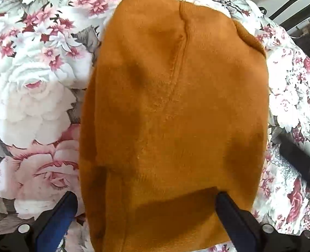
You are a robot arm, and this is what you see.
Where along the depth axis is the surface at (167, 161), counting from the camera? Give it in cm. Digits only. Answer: 9.2
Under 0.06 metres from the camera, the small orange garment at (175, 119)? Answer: no
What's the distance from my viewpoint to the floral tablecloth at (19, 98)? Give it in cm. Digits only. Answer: 10.0
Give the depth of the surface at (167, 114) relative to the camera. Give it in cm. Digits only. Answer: 9.4
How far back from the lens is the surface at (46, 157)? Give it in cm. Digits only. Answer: 10.5
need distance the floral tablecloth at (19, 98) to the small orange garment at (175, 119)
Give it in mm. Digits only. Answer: 119
